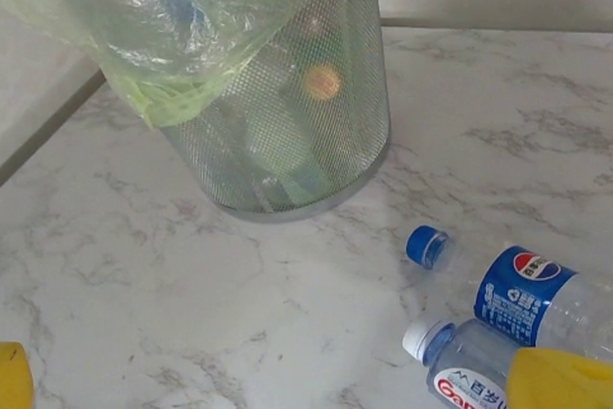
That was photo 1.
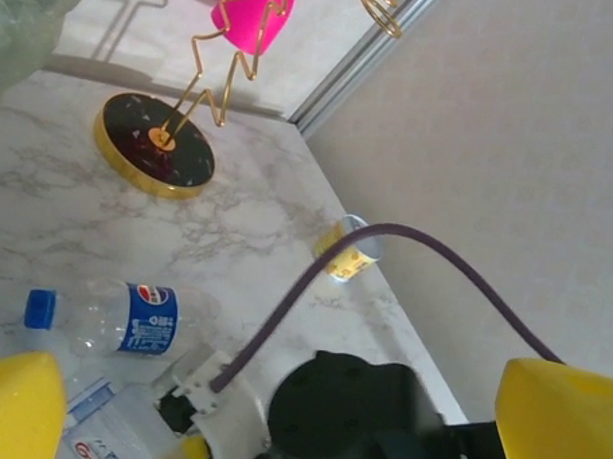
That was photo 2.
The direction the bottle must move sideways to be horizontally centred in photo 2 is right.
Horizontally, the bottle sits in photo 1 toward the right.
